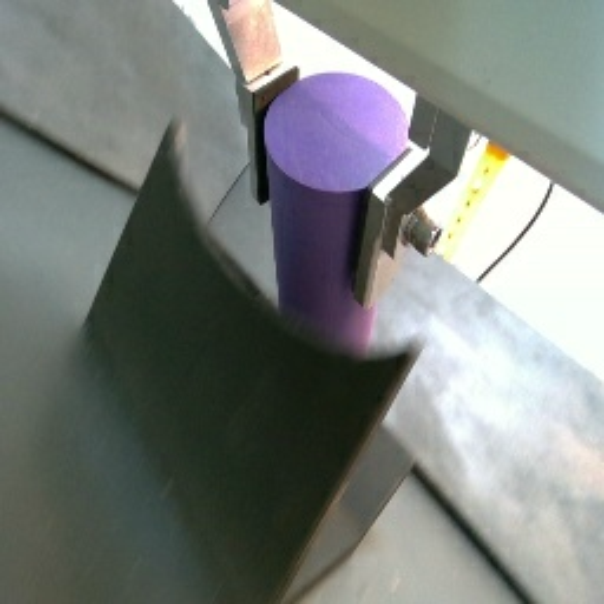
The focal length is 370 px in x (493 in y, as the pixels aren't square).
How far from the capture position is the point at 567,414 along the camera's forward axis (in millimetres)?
324

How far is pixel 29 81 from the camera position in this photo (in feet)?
0.959

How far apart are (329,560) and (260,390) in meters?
0.062

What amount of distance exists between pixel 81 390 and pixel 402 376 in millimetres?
107

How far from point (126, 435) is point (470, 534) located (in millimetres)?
254

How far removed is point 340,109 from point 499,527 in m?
0.260

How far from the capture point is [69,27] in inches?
12.80

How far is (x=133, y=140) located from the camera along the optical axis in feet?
1.217

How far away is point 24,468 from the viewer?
3.69 inches

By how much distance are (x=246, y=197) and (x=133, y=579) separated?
42.9 cm

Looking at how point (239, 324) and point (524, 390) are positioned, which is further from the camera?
point (524, 390)

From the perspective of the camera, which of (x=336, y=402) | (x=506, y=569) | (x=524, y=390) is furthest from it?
(x=524, y=390)

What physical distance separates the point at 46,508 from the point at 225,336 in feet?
0.187

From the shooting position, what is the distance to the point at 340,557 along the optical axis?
0.144 metres

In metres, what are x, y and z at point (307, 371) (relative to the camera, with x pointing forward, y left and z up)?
(0.101, -0.004, -0.014)

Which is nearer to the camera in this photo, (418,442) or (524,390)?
(418,442)

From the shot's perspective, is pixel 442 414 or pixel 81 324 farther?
pixel 442 414

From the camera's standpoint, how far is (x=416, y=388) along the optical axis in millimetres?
332

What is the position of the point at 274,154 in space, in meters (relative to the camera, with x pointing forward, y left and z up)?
(0.119, 0.006, 0.036)

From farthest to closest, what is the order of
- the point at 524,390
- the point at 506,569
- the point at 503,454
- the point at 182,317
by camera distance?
the point at 524,390 → the point at 503,454 → the point at 506,569 → the point at 182,317

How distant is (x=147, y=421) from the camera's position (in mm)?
132

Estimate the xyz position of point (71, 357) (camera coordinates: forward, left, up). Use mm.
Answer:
(136, 83, -15)

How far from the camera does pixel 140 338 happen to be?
141mm
